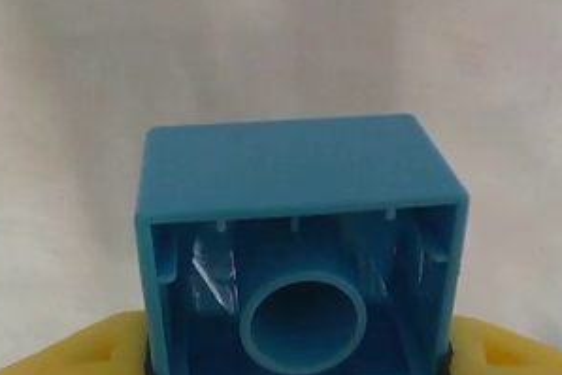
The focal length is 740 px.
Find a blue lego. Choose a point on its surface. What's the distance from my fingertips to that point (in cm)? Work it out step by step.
Where the fingertips would meet: at (300, 363), depth ~ 9.3 cm
Blue lego: at (298, 242), depth ~ 7.8 cm
Forward = object depth - fingertip depth = 7.8 - 9.3 = -1.5 cm
Right of the fingertips ~ 0.0 cm
Down from the fingertips ~ -1.9 cm
Distance = sqrt(forward**2 + right**2 + down**2) = sqrt((-1.5)**2 + 0.0**2 + (-1.9)**2) = 2.4 cm
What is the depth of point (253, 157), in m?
0.080
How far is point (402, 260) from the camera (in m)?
0.082
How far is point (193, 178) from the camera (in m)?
0.076
